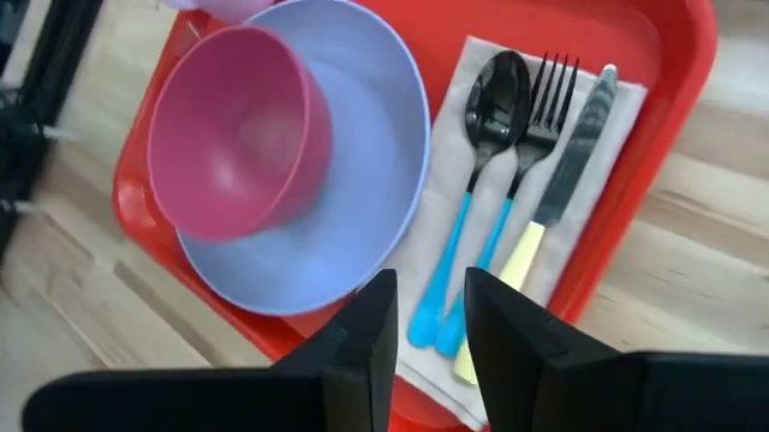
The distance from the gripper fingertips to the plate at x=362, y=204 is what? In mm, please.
201 millimeters
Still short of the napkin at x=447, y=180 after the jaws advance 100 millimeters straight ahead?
yes
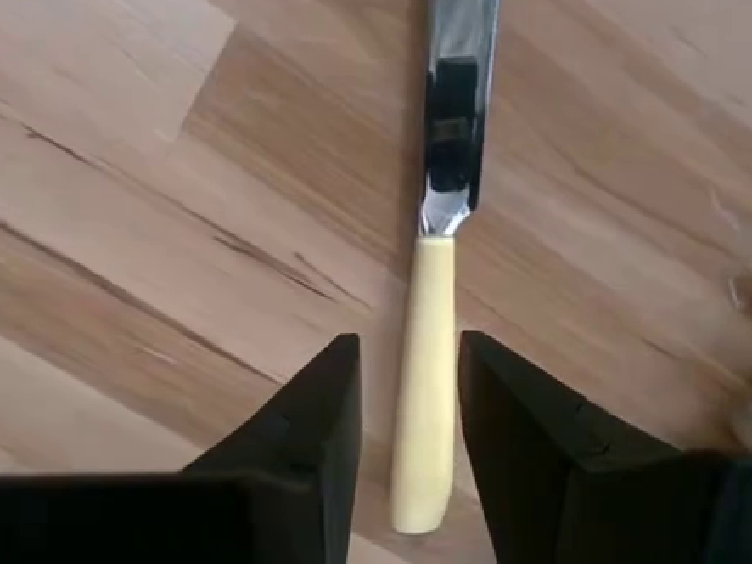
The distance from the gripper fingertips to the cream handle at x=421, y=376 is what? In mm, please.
59 millimeters
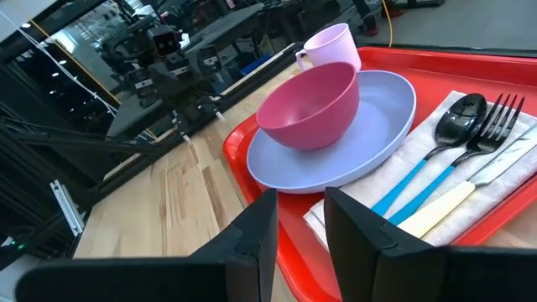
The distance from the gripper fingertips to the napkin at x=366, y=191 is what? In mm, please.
211 millimeters
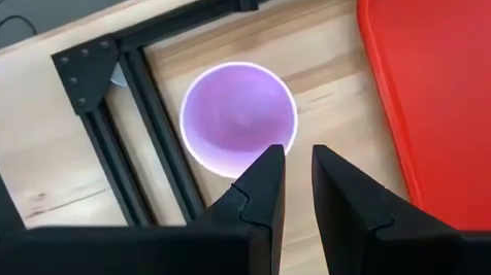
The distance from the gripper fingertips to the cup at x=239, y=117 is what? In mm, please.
223 millimeters
